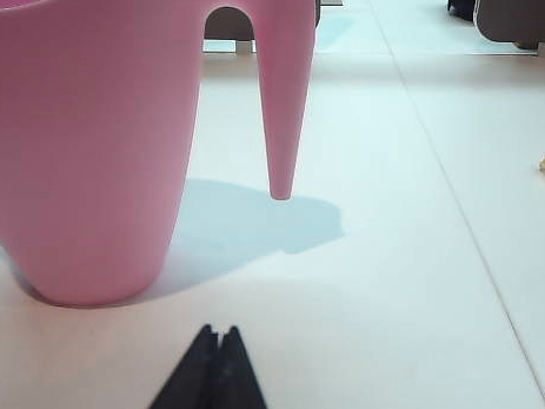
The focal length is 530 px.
For the fingers to line up with the can at column 78, row 119, the hand should shift 0.078 meters left.
Counting only the direction the gripper points, the can at column 78, row 119 is ahead of the jaw tips by 0.139 meters.
